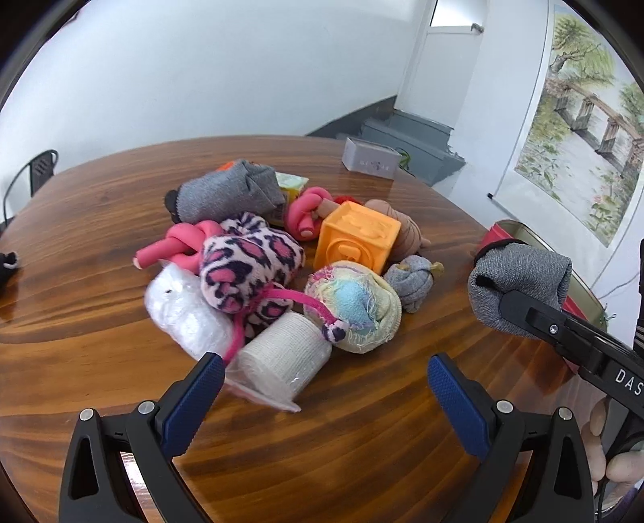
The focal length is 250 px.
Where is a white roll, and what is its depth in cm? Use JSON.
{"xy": [280, 362], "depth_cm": 11.0}
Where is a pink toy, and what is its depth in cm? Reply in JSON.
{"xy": [182, 238], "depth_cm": 17.1}
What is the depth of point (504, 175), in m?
0.99
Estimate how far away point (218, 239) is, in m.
0.13
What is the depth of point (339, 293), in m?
0.13
